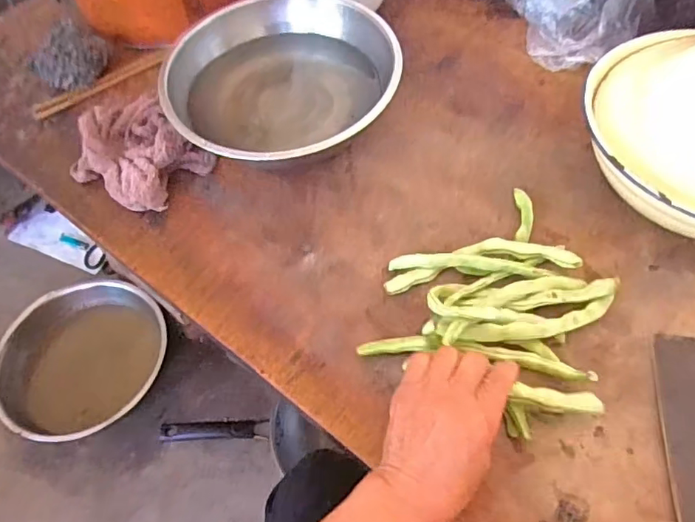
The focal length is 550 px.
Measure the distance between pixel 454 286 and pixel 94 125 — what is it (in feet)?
1.30

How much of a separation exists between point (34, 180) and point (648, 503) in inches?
25.17

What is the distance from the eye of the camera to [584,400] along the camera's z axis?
1.334ft

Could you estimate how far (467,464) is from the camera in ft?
1.16

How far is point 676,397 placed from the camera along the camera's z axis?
422 millimetres

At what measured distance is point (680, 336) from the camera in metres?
0.45

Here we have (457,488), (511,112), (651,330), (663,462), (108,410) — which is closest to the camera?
(457,488)

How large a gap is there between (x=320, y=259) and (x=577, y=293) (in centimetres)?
22.7

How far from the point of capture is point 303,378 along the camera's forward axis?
46.0 centimetres

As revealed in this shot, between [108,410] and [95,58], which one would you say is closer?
[95,58]

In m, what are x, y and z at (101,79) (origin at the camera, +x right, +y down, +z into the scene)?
(-0.283, -0.209, 0.629)

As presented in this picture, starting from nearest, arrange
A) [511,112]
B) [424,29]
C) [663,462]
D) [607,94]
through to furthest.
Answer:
[663,462] → [607,94] → [511,112] → [424,29]

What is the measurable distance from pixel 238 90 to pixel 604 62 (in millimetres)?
382

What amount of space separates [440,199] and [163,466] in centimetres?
76.9

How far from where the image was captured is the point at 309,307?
0.49 metres

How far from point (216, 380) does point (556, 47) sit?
0.81m

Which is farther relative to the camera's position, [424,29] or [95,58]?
[424,29]

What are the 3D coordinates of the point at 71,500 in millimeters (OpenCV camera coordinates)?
(-489, 424, 968)

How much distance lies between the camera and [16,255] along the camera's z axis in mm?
1218

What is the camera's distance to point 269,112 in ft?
1.93

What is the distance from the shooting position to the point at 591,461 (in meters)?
0.41

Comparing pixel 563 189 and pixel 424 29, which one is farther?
pixel 424 29

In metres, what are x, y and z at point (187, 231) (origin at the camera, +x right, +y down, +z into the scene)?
(-0.158, -0.030, 0.538)
